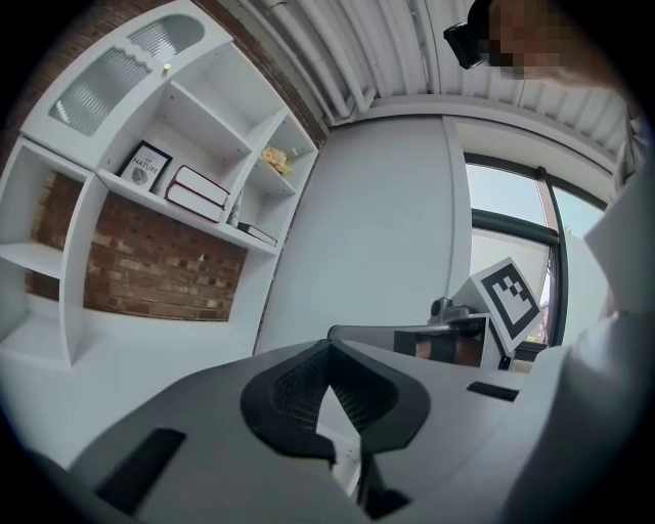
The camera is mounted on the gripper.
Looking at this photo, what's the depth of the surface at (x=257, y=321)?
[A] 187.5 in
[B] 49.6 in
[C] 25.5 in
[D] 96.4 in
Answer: [C] 25.5 in
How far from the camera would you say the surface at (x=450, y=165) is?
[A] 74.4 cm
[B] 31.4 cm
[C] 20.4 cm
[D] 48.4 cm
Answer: [A] 74.4 cm
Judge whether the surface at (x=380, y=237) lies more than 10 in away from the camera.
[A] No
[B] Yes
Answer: [B] Yes
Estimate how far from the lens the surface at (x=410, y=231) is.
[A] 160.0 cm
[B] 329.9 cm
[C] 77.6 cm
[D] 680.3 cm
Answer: [C] 77.6 cm
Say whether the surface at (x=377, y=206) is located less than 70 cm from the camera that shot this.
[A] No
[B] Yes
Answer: [A] No
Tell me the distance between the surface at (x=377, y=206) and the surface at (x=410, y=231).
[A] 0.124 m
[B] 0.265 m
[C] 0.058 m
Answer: [B] 0.265 m
